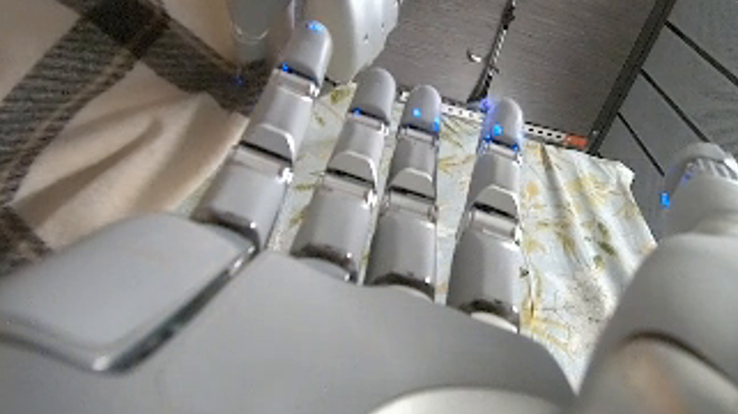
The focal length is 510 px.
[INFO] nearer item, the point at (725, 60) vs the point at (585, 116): the point at (725, 60)
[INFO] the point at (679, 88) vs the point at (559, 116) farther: the point at (559, 116)
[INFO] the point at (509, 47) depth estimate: 6.3 ft
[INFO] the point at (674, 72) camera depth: 5.7 ft
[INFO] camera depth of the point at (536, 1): 6.0 ft
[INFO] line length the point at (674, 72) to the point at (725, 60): 0.8 ft
